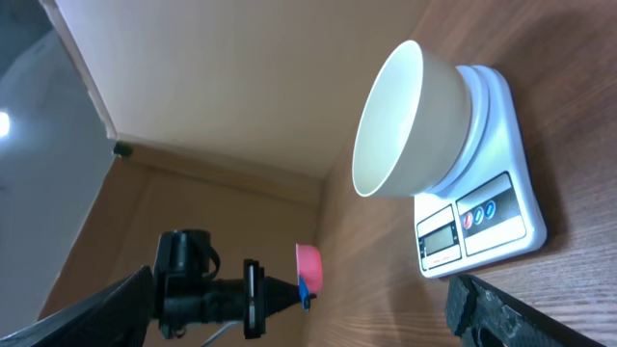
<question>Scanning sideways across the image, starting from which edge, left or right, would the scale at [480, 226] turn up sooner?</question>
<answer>right</answer>
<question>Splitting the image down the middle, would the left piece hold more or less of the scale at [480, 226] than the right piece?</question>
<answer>less</answer>
